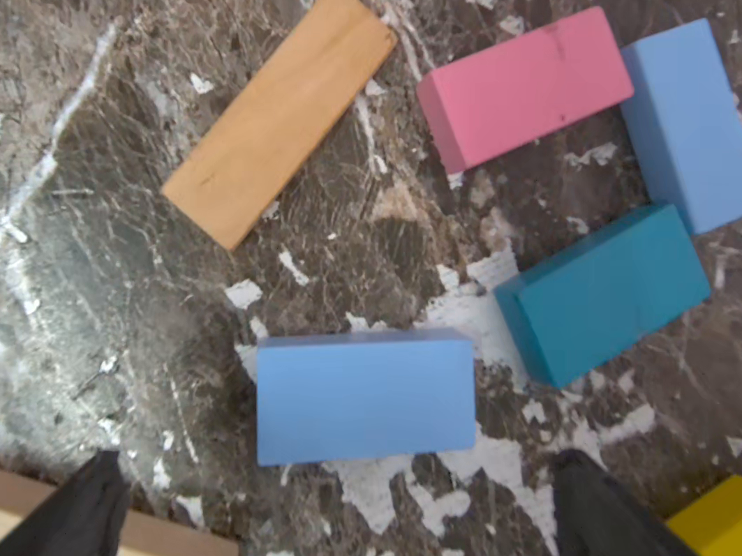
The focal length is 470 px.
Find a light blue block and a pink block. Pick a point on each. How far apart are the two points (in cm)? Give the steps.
Light blue block: at (684, 124), depth ~ 14.8 cm
Pink block: at (535, 83), depth ~ 14.1 cm
Offset in the image plane ~ 5.1 cm
Depth offset = 14.8 - 14.1 = 0.7 cm
Straight-line distance = sqrt(offset in the image plane**2 + depth offset**2) = sqrt(5.1**2 + 0.7**2) = 5.1 cm
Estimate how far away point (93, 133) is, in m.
0.14
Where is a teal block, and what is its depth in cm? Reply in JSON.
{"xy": [600, 295], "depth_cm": 14.1}
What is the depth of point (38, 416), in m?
0.13
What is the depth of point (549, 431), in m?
0.15
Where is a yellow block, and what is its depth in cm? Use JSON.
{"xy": [735, 525], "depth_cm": 14.3}
